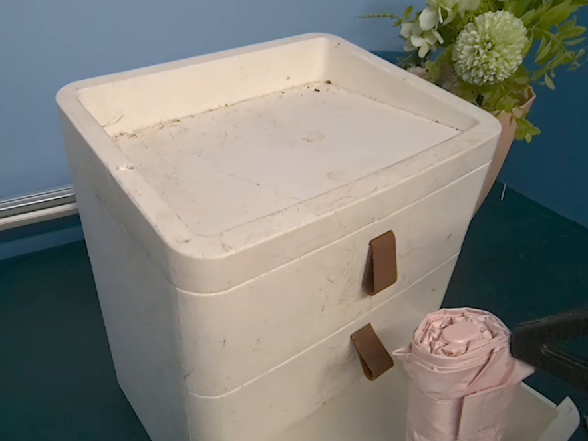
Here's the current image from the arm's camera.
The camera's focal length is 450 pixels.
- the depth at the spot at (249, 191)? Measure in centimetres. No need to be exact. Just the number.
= 26
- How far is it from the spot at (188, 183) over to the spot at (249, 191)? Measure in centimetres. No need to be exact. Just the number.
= 4
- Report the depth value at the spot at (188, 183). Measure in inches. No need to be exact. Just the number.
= 10
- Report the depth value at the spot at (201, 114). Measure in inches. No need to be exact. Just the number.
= 14
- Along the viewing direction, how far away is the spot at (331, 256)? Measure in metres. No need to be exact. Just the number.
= 0.26
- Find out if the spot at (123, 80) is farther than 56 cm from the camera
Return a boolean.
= false
